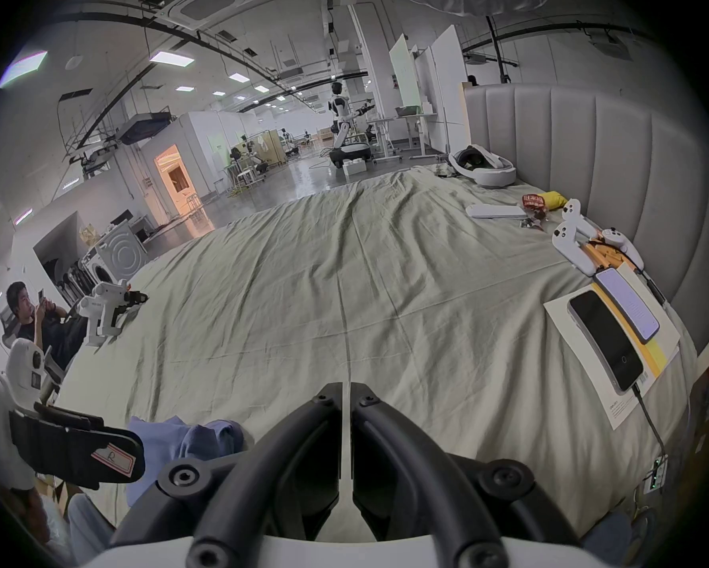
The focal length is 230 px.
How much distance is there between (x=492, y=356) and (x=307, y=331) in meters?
0.254

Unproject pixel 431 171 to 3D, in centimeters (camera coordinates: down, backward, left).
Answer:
(-44.5, -79.9, -30.6)

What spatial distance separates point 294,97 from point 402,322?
750.0 cm

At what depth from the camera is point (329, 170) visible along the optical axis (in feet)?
12.623

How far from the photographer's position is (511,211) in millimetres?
450

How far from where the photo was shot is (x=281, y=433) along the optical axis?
0.201ft

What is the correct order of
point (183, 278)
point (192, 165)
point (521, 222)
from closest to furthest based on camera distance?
point (521, 222), point (183, 278), point (192, 165)

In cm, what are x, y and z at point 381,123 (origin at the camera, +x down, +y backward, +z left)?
(-300.8, -357.8, -53.2)

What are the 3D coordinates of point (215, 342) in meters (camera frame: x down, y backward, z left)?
(0.102, -0.343, 0.245)

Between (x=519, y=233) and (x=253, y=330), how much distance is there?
549mm

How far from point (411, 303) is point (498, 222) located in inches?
12.44

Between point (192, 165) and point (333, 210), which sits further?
point (192, 165)

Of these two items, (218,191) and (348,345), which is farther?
(218,191)

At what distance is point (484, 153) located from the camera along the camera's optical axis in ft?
1.972

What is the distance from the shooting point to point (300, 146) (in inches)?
223.51

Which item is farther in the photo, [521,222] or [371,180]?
[371,180]

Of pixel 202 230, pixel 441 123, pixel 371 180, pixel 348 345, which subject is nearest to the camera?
pixel 348 345

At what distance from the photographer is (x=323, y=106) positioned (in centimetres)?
520.4

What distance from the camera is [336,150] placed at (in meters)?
3.501

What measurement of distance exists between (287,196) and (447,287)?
3.391 metres

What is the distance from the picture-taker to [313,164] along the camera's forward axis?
15.115 ft

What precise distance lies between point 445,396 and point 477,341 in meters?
0.084

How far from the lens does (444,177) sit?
72.6 centimetres
